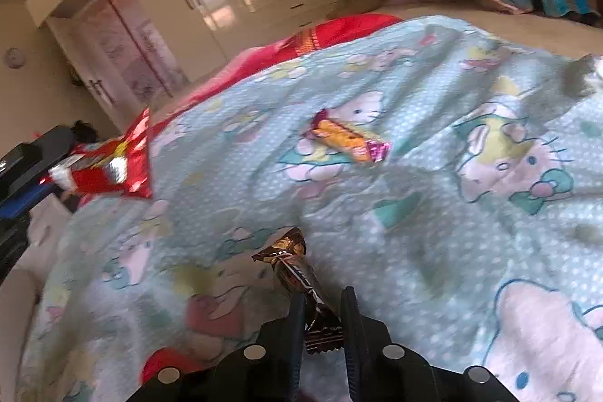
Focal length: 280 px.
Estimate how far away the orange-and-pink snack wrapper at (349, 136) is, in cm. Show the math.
Actual span ≈ 2.4 cm
Edge pixels: (341, 153), (355, 126)
Span in pixels = √((355 − 341)² + (153 − 126)²) = 30 px
Distance = focal length × actual span ÷ span in pixels = 280 × 2.4 ÷ 30 = 22.4 cm
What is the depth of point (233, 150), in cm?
25.6
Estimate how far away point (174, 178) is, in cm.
30.2
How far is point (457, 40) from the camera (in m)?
0.29
